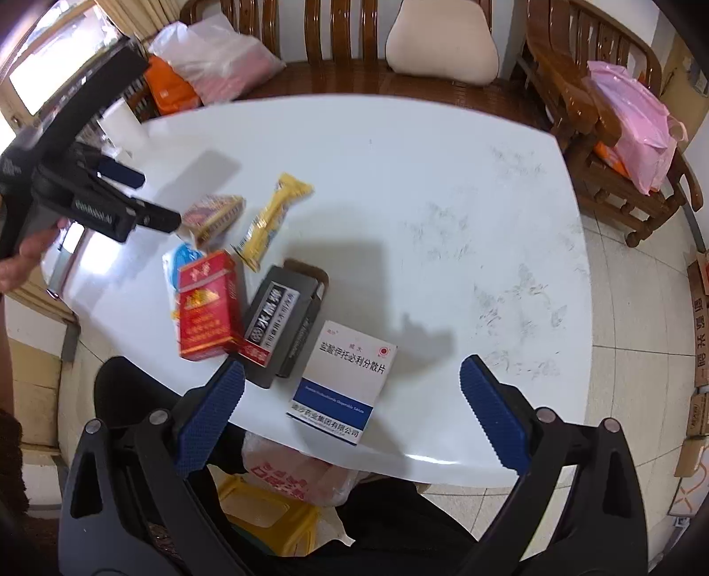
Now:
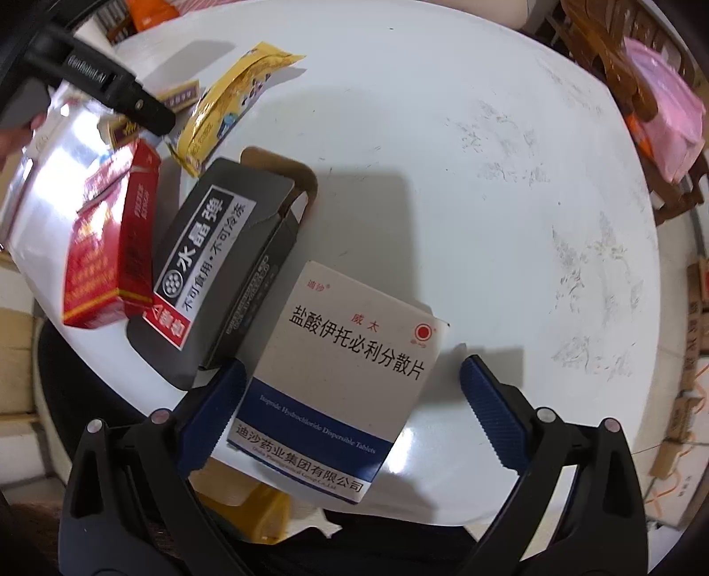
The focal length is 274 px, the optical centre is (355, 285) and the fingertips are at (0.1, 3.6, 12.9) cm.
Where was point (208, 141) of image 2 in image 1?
[261, 249]
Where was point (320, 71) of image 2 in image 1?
[324, 193]
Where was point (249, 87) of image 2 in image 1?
[281, 212]
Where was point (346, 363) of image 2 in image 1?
[347, 367]
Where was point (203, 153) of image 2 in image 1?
[258, 256]
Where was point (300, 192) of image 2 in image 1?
[320, 283]
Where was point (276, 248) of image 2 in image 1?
[311, 314]
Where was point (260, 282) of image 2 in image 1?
[304, 331]
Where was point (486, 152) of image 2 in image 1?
[429, 242]
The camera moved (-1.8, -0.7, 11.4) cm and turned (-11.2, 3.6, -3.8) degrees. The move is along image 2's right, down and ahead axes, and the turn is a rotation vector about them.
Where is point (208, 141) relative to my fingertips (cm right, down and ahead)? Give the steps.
Match in image 1: (261, 249)
Lens distortion: too large to triangulate
Estimated depth ≈ 12.6 cm
Right of the camera ≈ -8.6 cm
Down from the camera ≈ -8.3 cm
Offset = (right, down, depth) - fingertips = (-8.6, -8.3, 12.6) - (0.1, 3.6, 12.9) = (-8.7, -11.9, -0.3) cm
Would the fingertips close on that exact spot? no
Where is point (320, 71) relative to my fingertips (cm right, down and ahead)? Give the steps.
Match in image 1: (324, 193)
Lens distortion: too large to triangulate
Estimated depth ≈ 15.2 cm
Right of the camera ≈ -2.5 cm
Down from the camera ≈ -15.5 cm
Offset = (right, down, depth) - fingertips = (-2.5, -15.5, 15.2) - (0.1, 3.6, 12.9) = (-2.6, -19.1, 2.3) cm
Would the fingertips close on that exact spot? no
